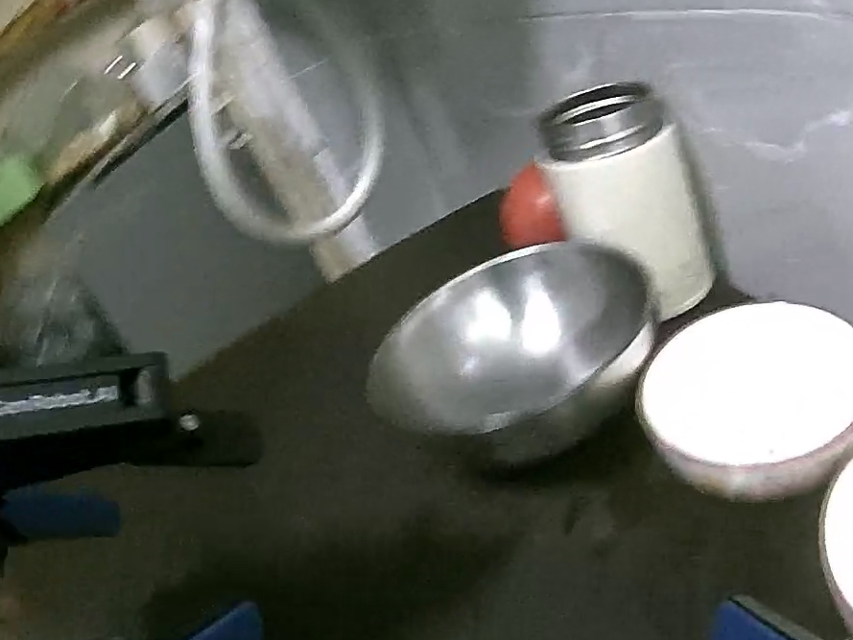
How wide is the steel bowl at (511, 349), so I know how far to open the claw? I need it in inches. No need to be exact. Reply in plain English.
The real width of the steel bowl at (511, 349) is roughly 5 inches.
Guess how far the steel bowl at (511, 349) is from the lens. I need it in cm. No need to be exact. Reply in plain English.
The steel bowl at (511, 349) sits 32 centimetres from the camera.
